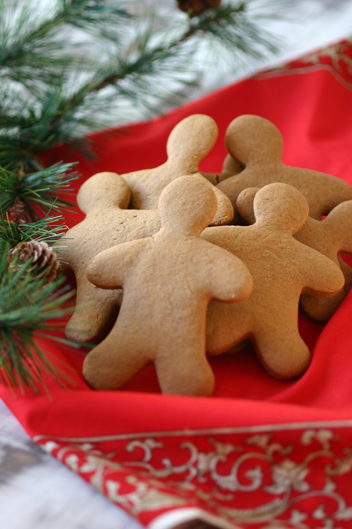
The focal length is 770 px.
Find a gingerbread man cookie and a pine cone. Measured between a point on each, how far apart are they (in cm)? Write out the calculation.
Gingerbread man cookie: pixel (165, 296), depth ≈ 35.6 cm
Pine cone: pixel (38, 259), depth ≈ 36.4 cm
Gap across the image ≈ 6.3 cm
Depth gap = 36.4 − 35.6 = 0.8 cm
Distance = √(gap across the image² + depth gap²) = √(6.3² + 0.8²) = 6.4 cm
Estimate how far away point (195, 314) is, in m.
0.352
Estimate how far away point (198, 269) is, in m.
0.359
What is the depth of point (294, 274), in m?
0.380
